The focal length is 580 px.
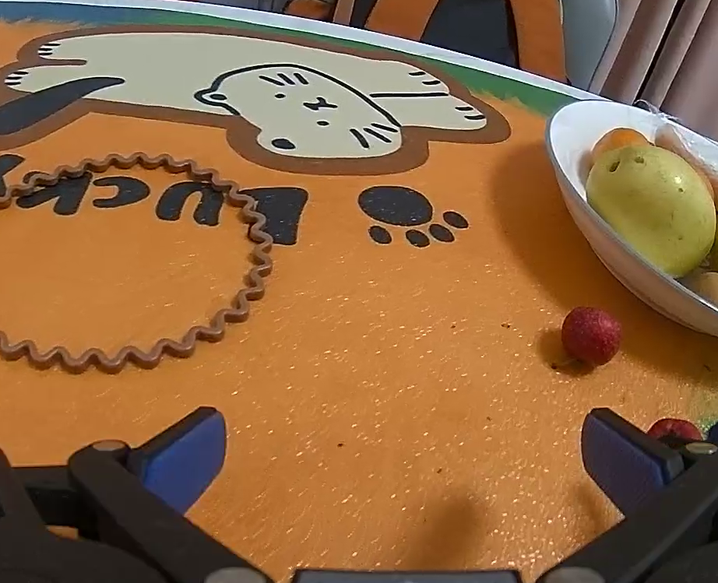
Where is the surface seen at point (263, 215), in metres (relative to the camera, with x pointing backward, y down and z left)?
(-0.259, -0.034, 0.043)

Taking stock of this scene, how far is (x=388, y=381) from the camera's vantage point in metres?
0.208

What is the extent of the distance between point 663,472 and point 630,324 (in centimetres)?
18.0

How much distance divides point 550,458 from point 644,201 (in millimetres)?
120

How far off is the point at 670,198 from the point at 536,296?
0.250 feet

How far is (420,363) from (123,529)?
15.6cm

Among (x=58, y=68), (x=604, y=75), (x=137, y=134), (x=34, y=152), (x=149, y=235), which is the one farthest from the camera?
(x=604, y=75)

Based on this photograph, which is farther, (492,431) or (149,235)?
(149,235)

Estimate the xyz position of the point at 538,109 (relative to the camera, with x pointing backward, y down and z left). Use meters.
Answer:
(-0.406, -0.137, -0.134)

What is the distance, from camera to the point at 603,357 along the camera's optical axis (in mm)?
220

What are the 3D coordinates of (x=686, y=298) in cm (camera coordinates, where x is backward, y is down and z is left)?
(-22.0, 0.4, -14.0)

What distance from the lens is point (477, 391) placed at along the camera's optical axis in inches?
8.36

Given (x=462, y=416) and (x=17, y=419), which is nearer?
(x=17, y=419)

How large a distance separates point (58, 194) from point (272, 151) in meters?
0.114

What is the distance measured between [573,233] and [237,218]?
17.6cm

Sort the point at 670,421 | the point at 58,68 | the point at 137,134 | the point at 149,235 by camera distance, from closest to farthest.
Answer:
the point at 670,421, the point at 149,235, the point at 137,134, the point at 58,68

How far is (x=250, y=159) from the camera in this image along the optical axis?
0.286 metres

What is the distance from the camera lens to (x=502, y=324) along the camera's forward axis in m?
0.240

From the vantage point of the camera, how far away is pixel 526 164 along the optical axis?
341mm

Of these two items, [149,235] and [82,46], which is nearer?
[149,235]

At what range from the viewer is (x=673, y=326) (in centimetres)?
26.1

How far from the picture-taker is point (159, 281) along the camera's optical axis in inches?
8.59

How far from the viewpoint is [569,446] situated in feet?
0.659
